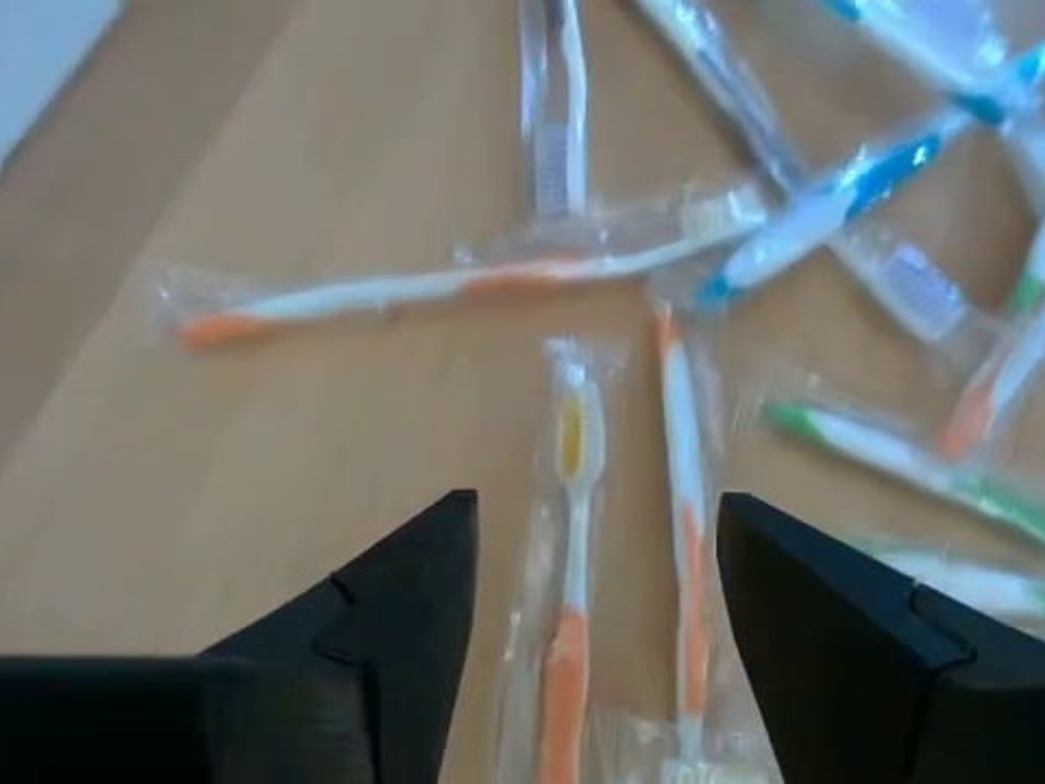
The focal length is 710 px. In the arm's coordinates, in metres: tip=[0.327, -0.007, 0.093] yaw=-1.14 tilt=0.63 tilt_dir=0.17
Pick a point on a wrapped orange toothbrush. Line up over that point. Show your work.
Wrapped orange toothbrush: pixel (580, 523)
Where the gripper would land: (505, 549)
Gap right in the image: about 0.022 m
Gap up in the image: about 0.007 m
Image right, in the arm's axes = (cos(yaw), sin(yaw)) = (cos(-1.14), sin(-1.14)) = (0.418, -0.909)
Image up, in the arm's axes = (-sin(yaw), cos(yaw)) = (0.909, 0.418)
Move = gap right * image right + gap up * image up = 0.022 * (0.418, -0.909) + 0.007 * (0.909, 0.418) = (0.016, -0.017) m
Goal = tip + move = (0.327, -0.007) + (0.016, -0.017) = (0.343, -0.024) m
Length of the move = sqrt(0.016^2 + (-0.017)^2) = 0.023 m
Lined up before moving (within 0.02 m)? 0.023 >= 0.02, so no
